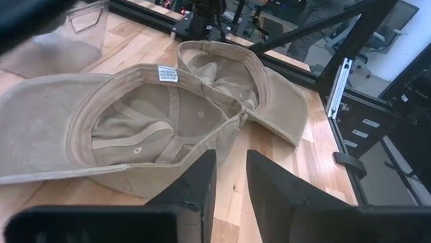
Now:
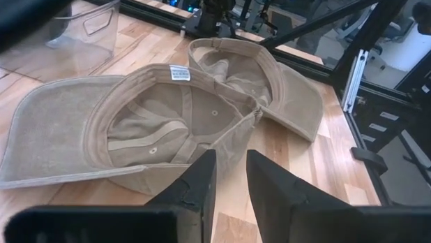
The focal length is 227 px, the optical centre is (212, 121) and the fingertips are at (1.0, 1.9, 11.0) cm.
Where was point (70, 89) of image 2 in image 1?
[55, 86]
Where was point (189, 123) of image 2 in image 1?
[175, 124]
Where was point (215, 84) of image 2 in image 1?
[202, 87]
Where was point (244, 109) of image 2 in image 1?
[230, 112]
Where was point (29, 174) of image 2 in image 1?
[8, 171]
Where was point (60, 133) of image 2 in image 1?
[42, 129]
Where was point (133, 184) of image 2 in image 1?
[115, 183]
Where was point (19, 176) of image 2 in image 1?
out of view
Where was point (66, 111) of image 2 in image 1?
[50, 108]
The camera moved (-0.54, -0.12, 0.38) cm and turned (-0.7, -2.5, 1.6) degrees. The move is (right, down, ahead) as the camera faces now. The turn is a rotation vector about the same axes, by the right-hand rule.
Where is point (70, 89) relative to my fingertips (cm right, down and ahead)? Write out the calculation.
Match in image 1: (55, 86)
Lens distortion: small
Corrected for the turn = (55, 86) rotated by (0.7, 2.5, -1.6) degrees = (68, 88)
Parallax in x = 68 - 70 = -2 px, too small to triangulate
Depth: about 24.6 cm
Right of the camera = (x - centre x) * depth / focal length = (70 - 212) * 24.6 / 227 = -15.4 cm
Down from the camera = (y - centre y) * depth / focal length = (89 - 121) * 24.6 / 227 = -3.5 cm
Offset = (right, down, depth) - fingertips = (-15.4, -3.5, 24.6) - (1.0, 1.9, 11.0) = (-16.4, -5.4, 13.6) cm
Is that point where the fingertips would close? no
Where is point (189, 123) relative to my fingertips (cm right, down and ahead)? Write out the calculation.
Match in image 1: (175, 124)
Lens distortion: small
Corrected for the turn = (175, 124) rotated by (0.7, 2.5, -1.6) degrees = (185, 122)
Parallax in x = 185 - 189 = -4 px, too small to triangulate
Depth: about 32.4 cm
Right of the camera = (x - centre x) * depth / focal length = (189 - 212) * 32.4 / 227 = -3.3 cm
Down from the camera = (y - centre y) * depth / focal length = (123 - 121) * 32.4 / 227 = 0.3 cm
Offset = (right, down, depth) - fingertips = (-3.3, 0.3, 32.4) - (1.0, 1.9, 11.0) = (-4.3, -1.6, 21.4) cm
Is that point where the fingertips would close? no
